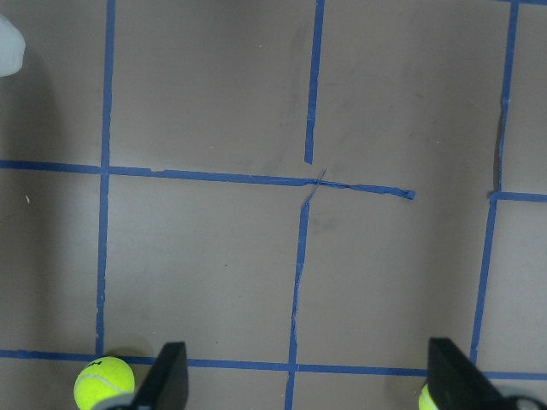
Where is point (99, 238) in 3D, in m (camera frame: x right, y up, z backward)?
(-0.213, -0.039, -0.483)

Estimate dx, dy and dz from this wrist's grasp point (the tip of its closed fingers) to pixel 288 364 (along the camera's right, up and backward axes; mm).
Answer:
(6, -144, -347)

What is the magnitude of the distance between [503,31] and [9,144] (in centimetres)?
60.6

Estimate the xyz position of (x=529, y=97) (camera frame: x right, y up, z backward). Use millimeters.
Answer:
(313, 134, -485)

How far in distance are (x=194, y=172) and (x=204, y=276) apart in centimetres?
12.8

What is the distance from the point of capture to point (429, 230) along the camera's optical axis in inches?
19.59

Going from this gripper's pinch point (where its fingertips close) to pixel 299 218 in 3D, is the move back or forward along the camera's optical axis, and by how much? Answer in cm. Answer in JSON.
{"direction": "forward", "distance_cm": 33.0}

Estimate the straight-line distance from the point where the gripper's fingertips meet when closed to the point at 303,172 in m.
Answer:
0.340

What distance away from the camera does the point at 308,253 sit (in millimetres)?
495

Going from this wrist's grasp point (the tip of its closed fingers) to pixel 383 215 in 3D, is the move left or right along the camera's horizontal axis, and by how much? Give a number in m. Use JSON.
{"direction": "right", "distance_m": 0.123}

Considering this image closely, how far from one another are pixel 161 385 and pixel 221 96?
402 millimetres

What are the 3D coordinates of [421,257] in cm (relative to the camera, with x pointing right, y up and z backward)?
(18.6, -6.4, -50.1)

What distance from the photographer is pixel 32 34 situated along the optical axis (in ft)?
1.497

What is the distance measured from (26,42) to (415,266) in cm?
53.9

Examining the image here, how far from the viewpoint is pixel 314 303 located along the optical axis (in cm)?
50.1

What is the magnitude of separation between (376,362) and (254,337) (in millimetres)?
162

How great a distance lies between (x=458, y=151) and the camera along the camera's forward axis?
1.604 ft

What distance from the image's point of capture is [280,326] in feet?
1.649

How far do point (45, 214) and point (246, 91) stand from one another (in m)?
0.284

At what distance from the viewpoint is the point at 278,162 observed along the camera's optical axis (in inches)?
18.98

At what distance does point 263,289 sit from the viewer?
0.497m

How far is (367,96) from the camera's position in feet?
1.569
